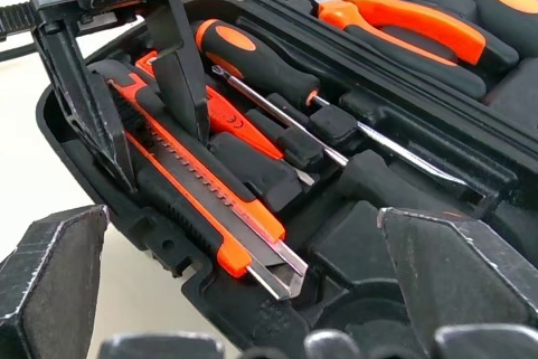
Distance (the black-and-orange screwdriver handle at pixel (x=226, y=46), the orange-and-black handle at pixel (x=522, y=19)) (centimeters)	15.5
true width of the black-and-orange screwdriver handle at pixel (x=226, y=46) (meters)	0.023
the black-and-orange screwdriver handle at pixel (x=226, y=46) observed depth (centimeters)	24.6
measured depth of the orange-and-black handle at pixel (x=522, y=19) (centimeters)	22.8
